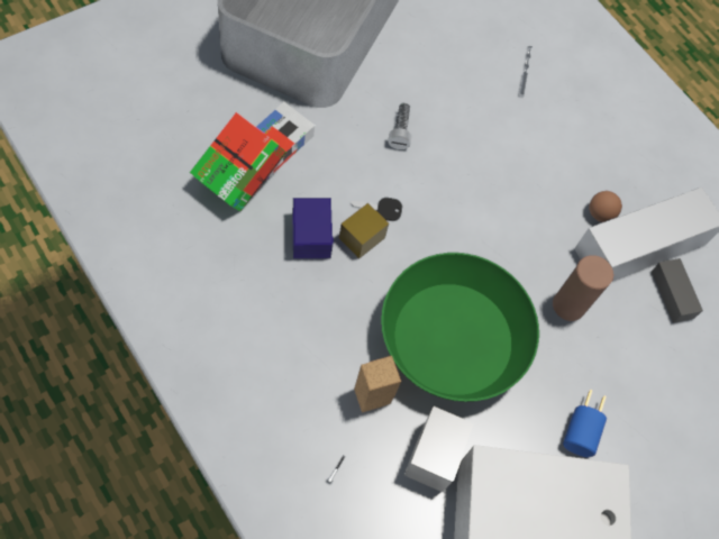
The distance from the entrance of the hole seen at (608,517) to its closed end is 11 millimetres.
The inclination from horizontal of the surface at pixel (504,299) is 64 degrees.
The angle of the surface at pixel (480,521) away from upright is 90 degrees.
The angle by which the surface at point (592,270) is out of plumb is 90 degrees.
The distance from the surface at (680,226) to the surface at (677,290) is 60 millimetres.
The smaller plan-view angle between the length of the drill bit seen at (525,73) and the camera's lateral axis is 77 degrees.
